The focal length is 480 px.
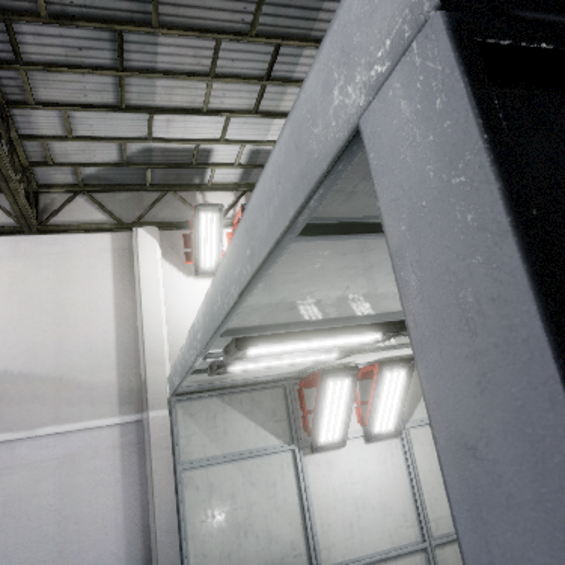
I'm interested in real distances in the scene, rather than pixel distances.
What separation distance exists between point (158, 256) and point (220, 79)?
4.14 meters

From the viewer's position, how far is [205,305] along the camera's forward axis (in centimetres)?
359

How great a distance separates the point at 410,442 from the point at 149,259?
20.7ft

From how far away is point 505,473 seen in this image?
75 cm

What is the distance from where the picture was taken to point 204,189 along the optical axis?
1138 cm

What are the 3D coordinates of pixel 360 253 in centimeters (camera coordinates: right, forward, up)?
(37, 226, 14)

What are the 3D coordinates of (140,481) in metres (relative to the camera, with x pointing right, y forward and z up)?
(-2.66, 9.27, -3.70)

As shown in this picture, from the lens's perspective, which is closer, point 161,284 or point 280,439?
point 280,439

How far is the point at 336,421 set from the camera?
8.03 meters

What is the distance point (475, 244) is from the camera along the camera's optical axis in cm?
76

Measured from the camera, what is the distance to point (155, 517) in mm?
8964

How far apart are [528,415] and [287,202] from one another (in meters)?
1.12

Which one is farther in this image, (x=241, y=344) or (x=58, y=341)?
(x=58, y=341)

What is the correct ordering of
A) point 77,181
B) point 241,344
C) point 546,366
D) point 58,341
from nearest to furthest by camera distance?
point 546,366, point 241,344, point 58,341, point 77,181

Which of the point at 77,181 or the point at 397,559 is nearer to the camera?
the point at 397,559

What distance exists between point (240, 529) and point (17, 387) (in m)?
4.94

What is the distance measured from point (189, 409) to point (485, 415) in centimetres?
757

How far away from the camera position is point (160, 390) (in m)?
9.62

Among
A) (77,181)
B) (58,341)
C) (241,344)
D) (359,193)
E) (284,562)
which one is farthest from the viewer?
(77,181)

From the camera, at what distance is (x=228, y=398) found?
8112 millimetres

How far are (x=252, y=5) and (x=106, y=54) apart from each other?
235 centimetres

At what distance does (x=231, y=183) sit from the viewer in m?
11.6

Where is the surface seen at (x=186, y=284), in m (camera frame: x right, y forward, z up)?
(-2.12, 10.63, 0.00)
